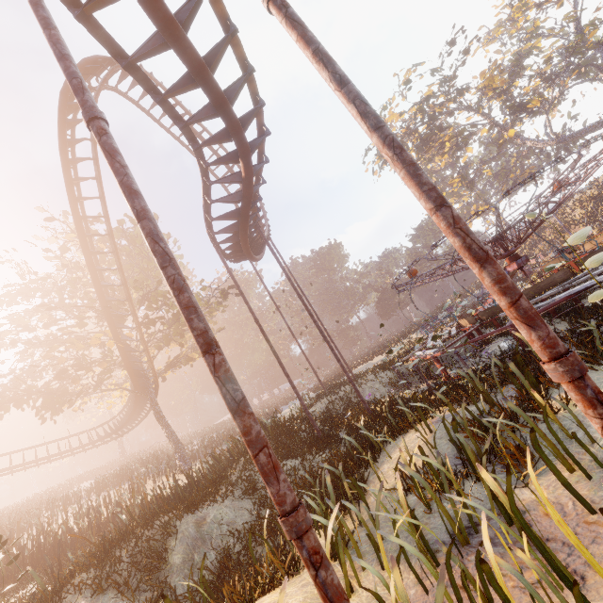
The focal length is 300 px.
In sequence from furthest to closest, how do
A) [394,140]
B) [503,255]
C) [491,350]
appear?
[503,255] > [491,350] > [394,140]

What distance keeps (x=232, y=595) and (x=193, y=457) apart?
21.5 meters

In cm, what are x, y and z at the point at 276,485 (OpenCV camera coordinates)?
(-17, 129, 211)

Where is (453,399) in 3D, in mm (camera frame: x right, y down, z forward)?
(4179, 2678, 8281)

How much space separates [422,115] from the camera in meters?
36.7

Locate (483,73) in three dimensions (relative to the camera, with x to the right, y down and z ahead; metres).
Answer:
(20.41, -25.47, 33.75)

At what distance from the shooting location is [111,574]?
23.1ft

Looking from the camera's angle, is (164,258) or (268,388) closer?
(164,258)

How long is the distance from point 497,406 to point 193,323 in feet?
19.7

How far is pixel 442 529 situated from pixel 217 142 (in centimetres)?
922

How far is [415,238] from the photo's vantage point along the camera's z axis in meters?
67.1

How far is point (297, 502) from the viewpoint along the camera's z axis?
2121 millimetres

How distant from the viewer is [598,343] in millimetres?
6133

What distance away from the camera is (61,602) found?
259 inches

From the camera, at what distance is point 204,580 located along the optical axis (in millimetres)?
5199

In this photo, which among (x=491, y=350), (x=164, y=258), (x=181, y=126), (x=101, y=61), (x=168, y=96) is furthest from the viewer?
(x=101, y=61)

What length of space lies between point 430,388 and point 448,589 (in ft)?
26.9

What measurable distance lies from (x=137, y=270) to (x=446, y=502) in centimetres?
2418

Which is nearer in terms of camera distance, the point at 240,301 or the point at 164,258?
the point at 164,258

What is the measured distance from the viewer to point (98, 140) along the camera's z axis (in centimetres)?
288

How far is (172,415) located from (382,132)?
67.8 meters

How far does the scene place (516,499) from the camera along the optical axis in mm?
3801

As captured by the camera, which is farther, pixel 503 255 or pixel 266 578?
pixel 503 255
